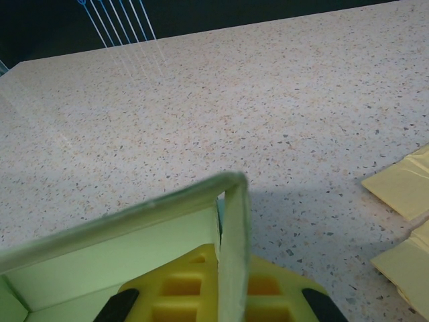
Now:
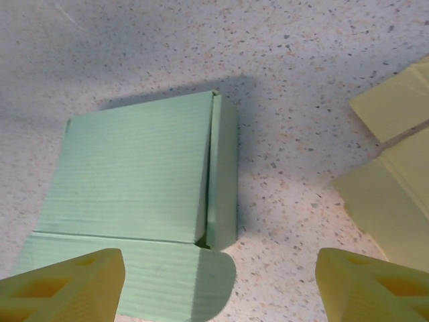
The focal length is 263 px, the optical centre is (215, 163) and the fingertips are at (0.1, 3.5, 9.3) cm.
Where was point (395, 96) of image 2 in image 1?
[404, 179]
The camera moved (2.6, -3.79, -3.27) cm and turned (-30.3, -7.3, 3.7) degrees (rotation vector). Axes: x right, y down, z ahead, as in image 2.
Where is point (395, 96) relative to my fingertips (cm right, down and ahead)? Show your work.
In image 1: (404, 179)
Lens distortion: small
With the camera's turn undone = (404, 179) rotated by (30.3, 7.3, -3.7) degrees = (490, 4)
Shift in x = 490 - 395 = 95 px
Pixels from centre = 490 - 215 = 275 px
Depth = (focal length * move right - pixels from centre * move ahead) / shift = (263 * 2.6 - 275 * (-3.27)) / 95 = (683.8 - (-899.25)) / 95 = 1583.05 / 95 = 16.7 cm
Right of the camera: about 11.6 cm
Down from the camera: about -4.3 cm
Offset = (right, down, depth) - fingertips = (11.6, -4.3, 16.7) - (0.1, 3.5, 9.3) = (11.5, -7.8, 7.4) cm
Between the fingers? no
